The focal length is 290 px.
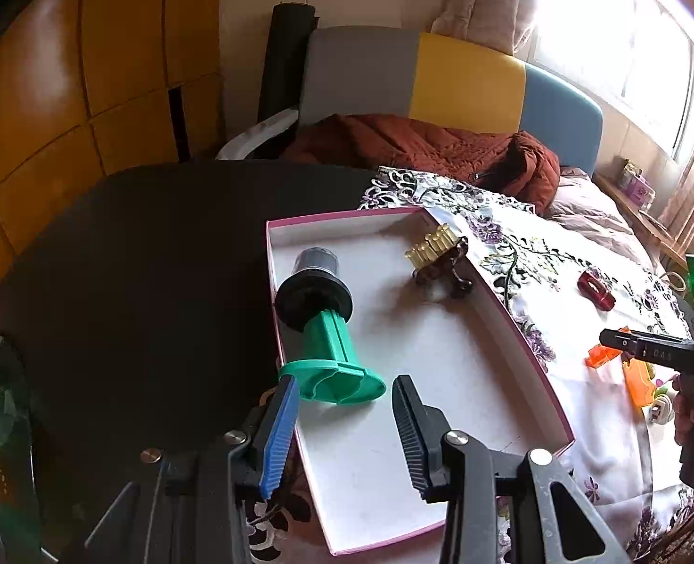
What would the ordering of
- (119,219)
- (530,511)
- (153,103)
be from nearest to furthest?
(530,511)
(119,219)
(153,103)

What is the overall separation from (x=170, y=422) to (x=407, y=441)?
182 mm

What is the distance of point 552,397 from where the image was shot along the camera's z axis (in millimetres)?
170

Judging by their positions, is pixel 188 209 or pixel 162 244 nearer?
pixel 162 244

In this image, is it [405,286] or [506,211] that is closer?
[405,286]

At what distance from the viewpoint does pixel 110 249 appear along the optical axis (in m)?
0.31

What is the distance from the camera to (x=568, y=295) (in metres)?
0.30

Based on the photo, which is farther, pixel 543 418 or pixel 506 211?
pixel 506 211

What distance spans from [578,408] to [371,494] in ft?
0.68

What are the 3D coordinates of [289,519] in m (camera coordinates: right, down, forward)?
(-0.035, 0.145, 0.131)

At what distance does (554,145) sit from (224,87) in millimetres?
1424

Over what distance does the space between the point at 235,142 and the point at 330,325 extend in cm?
64.2

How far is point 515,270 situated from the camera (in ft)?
1.03

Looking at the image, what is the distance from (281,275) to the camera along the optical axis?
277mm

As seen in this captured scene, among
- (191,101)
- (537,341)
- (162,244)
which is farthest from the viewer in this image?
(191,101)

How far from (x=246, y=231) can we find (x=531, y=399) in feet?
1.15

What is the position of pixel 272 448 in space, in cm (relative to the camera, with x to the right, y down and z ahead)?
(-2.2, 4.8, 7.2)

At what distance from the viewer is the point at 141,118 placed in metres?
0.68

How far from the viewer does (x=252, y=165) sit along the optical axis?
47.9 cm

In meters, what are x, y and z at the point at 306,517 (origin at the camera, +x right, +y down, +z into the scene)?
(-0.025, 0.144, 0.134)

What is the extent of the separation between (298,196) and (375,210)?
131 mm

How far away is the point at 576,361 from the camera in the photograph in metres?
0.23

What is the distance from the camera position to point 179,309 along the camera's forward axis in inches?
9.65
